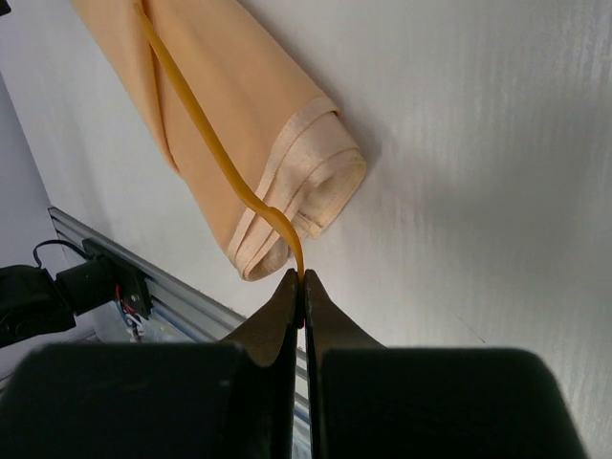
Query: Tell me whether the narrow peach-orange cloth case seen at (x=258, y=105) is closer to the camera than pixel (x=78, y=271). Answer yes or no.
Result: Yes.
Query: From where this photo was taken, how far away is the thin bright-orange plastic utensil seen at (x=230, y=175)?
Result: Approximately 6.0 inches.
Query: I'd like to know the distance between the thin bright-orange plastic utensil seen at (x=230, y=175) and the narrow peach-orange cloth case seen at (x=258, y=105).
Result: Approximately 1.7 inches.
